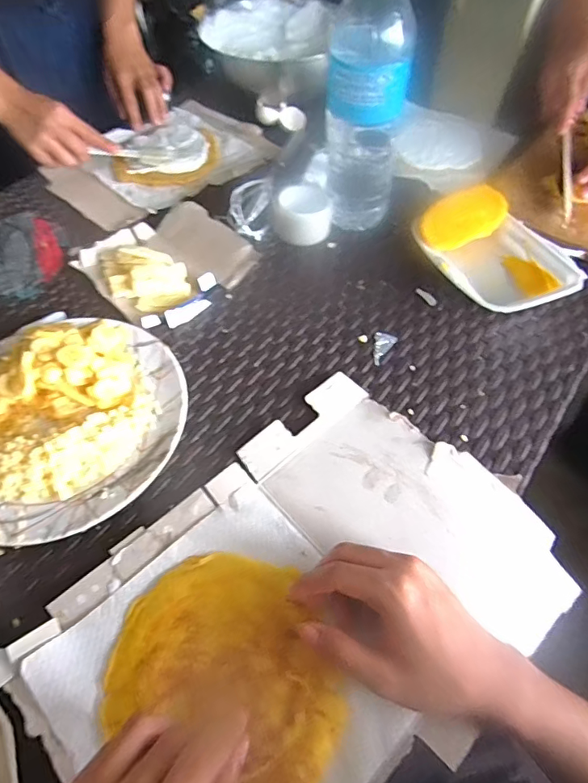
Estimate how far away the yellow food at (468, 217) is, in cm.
54.9
